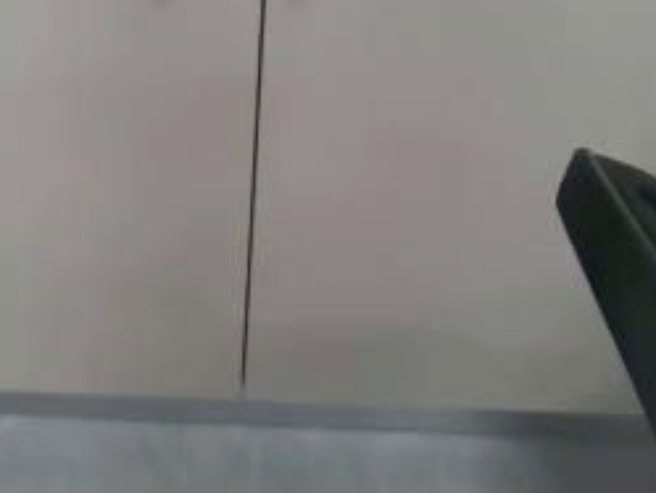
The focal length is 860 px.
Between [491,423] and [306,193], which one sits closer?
[306,193]

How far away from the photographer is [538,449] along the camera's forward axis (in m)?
0.98

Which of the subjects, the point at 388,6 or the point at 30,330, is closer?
the point at 388,6

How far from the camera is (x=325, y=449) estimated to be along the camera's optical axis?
94.8cm

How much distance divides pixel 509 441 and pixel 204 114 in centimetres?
56.5

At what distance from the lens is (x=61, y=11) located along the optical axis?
531 millimetres

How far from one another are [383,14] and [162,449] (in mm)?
565

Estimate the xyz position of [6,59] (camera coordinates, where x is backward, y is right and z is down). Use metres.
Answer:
(-0.552, -0.217, -0.127)

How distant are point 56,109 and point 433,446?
0.58 meters

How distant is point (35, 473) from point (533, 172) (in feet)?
1.95

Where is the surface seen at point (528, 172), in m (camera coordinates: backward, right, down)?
(-0.657, 0.143, -0.055)

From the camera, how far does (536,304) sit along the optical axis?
2.501 feet

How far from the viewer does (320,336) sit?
782 millimetres

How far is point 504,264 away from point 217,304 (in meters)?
0.24

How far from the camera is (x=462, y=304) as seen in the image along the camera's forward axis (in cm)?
75.9

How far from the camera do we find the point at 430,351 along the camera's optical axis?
0.80 metres

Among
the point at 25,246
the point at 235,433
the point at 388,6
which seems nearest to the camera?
the point at 388,6

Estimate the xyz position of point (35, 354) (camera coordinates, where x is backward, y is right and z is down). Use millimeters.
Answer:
(-770, -271, 101)

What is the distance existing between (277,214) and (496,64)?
0.644 feet

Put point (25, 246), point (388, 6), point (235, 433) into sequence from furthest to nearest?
point (235, 433)
point (25, 246)
point (388, 6)

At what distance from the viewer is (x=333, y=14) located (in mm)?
552

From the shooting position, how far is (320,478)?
0.93 metres

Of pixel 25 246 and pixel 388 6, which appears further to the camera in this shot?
pixel 25 246
